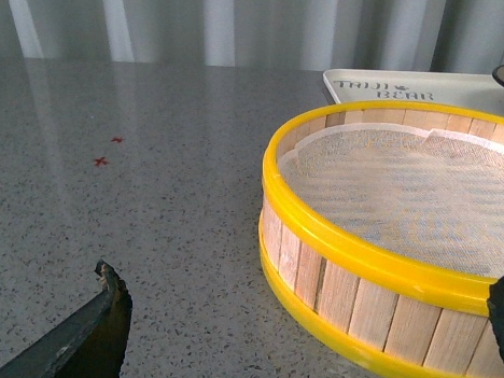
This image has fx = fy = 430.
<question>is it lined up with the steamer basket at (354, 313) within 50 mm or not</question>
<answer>no</answer>
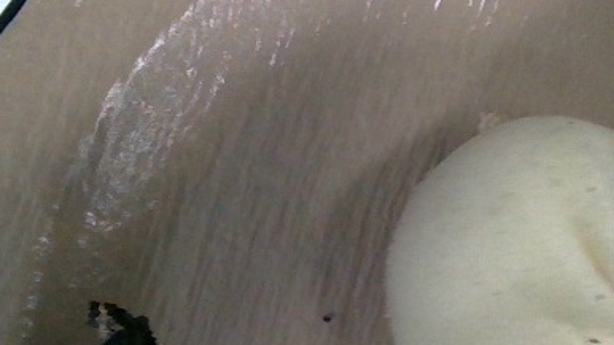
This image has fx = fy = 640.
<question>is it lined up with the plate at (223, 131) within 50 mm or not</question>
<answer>yes</answer>
